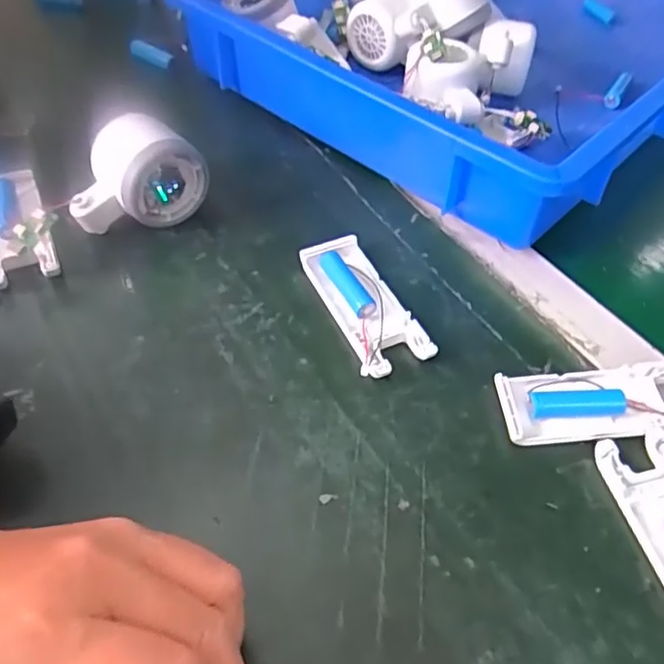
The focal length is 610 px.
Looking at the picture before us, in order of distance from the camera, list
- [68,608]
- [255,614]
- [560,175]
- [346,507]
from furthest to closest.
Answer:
1. [560,175]
2. [346,507]
3. [255,614]
4. [68,608]

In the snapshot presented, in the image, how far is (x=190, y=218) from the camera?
416mm

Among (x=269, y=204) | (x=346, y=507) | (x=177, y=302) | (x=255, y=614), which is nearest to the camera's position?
(x=255, y=614)

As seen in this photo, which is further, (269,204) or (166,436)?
(269,204)

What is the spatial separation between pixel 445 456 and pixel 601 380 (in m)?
0.101

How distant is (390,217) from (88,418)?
0.229m

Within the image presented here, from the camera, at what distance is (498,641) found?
26.0 centimetres

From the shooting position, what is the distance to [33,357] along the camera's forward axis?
1.127 feet

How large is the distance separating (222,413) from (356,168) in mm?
216

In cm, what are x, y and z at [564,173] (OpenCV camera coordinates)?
(13.0, -8.8, 33.3)

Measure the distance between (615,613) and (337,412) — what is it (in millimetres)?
159

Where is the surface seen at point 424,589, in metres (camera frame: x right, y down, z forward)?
(0.041, 0.113, 0.272)

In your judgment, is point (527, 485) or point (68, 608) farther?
point (527, 485)

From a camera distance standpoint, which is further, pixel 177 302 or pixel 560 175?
pixel 177 302

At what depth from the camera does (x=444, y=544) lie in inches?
11.21

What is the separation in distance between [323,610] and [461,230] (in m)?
0.252

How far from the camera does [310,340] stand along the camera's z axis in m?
0.360

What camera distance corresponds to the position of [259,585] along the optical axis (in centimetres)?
27.2

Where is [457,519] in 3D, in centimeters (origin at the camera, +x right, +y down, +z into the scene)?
(6.0, 8.9, 29.2)

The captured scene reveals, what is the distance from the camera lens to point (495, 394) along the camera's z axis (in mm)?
333

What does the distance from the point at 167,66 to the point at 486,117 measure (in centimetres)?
28.8

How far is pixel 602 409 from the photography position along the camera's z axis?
0.316 meters

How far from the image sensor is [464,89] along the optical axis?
0.450 m
